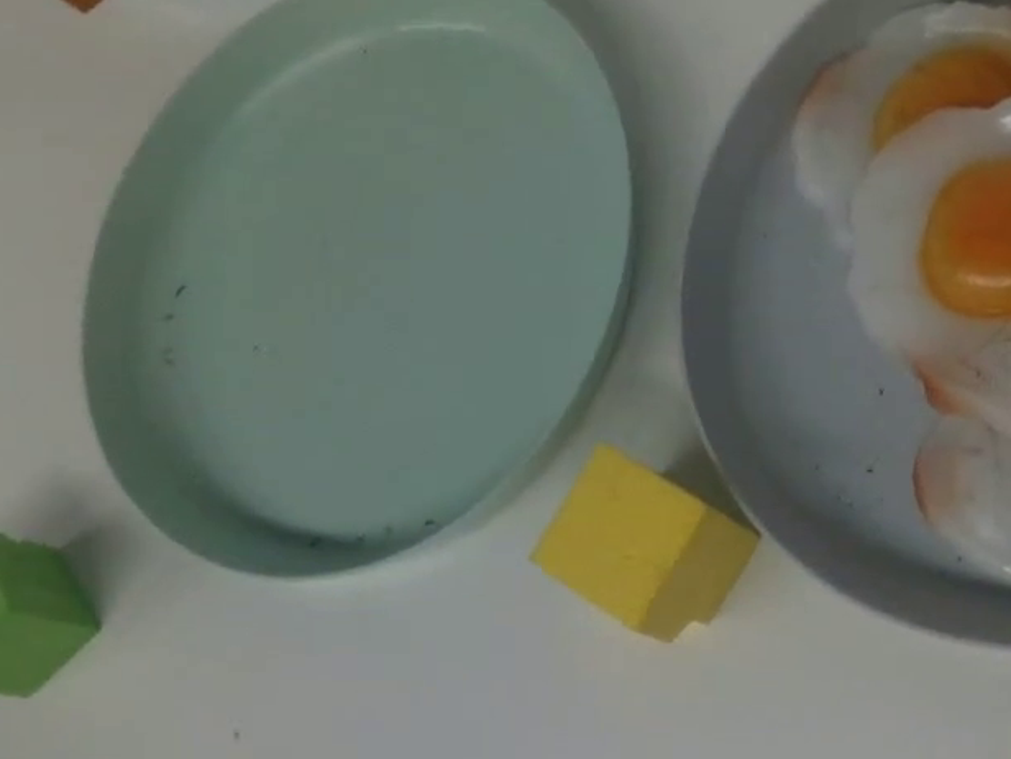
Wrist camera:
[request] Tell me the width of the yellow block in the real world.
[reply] 4.6 cm
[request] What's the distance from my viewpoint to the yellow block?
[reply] 34.6 cm
